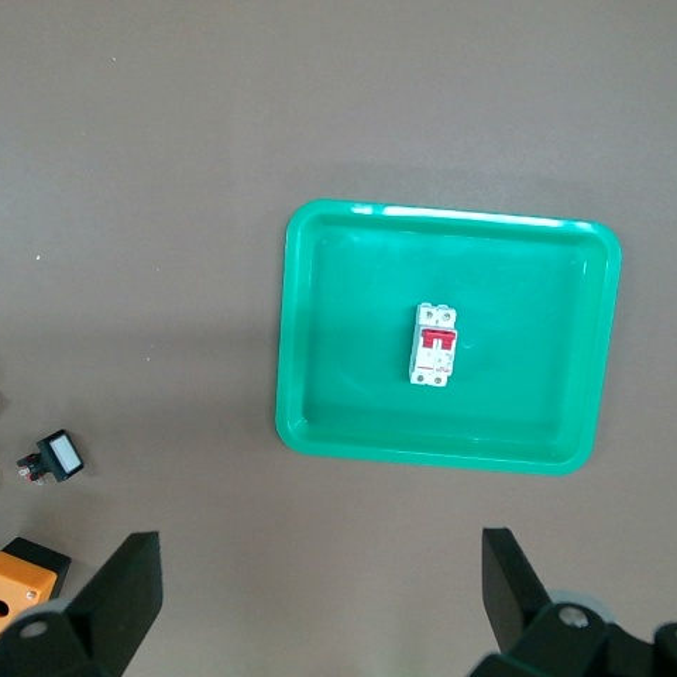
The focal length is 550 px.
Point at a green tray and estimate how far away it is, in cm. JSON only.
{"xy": [326, 325], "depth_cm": 58.3}
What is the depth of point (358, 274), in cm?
57.3
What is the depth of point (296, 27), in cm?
53.6
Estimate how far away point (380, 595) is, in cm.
62.8
